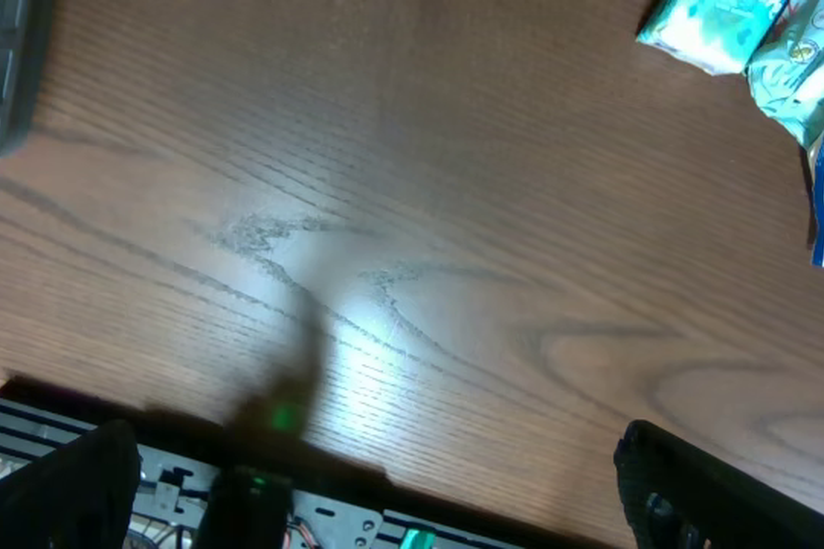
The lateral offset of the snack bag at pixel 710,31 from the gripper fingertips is 17 cm to the right.
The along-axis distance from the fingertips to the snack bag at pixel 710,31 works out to 20 cm.
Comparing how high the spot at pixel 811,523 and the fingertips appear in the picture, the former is lower.
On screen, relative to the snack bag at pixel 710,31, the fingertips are lower.
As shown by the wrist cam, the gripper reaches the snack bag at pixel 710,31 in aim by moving up.
